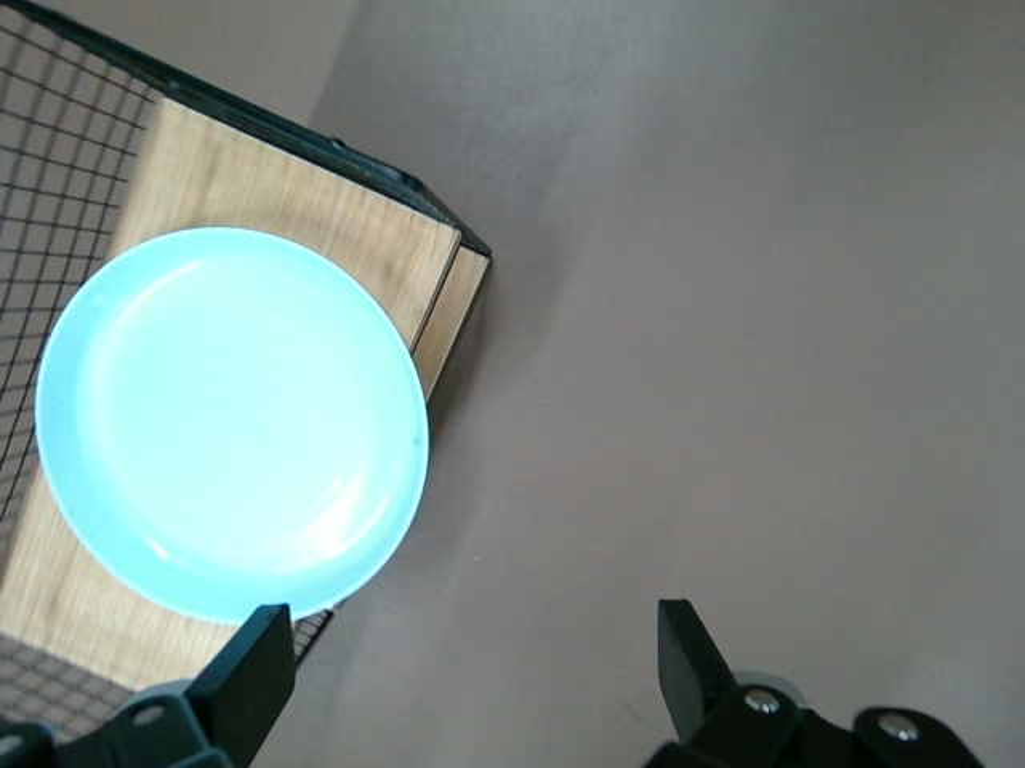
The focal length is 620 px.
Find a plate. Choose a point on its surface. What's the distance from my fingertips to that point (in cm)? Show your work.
Where the fingertips would meet: at (475, 612), depth: about 16.4 cm
Plate: at (233, 412), depth: about 29.2 cm
Forward = object depth - fingertip depth = 29.2 - 16.4 = 12.8 cm
Right of the fingertips: about -12.3 cm
Down from the fingertips: about -4.8 cm
Straight-line distance = sqrt(forward^2 + right^2 + down^2) = sqrt(12.8^2 + (-12.3)^2 + (-4.8)^2) = 18.4 cm
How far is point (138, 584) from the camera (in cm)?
28.2
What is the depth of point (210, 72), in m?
0.430
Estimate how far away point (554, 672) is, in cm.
48.0
